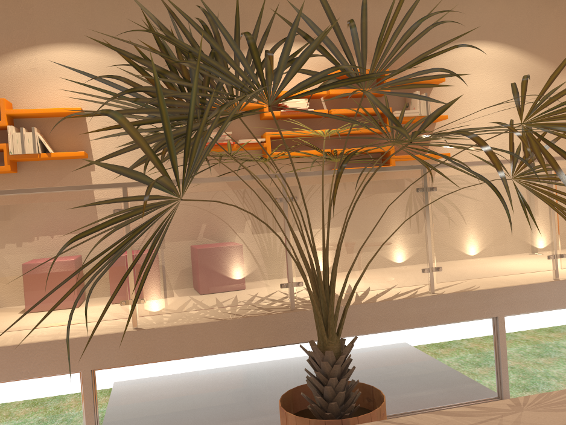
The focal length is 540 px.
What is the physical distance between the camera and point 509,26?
5442 mm

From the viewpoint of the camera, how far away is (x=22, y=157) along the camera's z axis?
4.24 m

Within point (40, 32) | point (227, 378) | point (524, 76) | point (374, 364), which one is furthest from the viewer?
point (40, 32)

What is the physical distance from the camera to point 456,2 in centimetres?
531

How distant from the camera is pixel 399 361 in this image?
3.67 m

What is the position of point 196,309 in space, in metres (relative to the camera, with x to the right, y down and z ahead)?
(-0.54, 0.60, 3.35)

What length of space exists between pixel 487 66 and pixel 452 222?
95.4 inches

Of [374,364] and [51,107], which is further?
[51,107]

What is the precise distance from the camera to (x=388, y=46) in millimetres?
2326

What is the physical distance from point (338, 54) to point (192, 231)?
62.3 inches

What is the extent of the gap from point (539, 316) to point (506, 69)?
2716 mm

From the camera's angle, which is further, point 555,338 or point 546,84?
point 555,338

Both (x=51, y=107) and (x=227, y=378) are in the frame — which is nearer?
(x=227, y=378)

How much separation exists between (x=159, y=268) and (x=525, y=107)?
4.17m

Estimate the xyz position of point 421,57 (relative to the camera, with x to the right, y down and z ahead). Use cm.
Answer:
(64, -71, 246)

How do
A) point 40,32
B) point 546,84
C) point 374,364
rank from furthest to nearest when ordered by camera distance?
point 40,32 → point 374,364 → point 546,84

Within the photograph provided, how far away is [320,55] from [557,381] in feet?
10.4

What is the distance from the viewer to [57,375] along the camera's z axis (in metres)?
3.18

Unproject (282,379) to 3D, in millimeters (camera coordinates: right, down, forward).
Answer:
(-2, 1084, 3487)

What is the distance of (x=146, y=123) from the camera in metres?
2.36

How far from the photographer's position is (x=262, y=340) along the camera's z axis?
341 cm

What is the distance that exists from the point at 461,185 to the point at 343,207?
0.88m

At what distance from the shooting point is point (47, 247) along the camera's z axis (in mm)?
3156
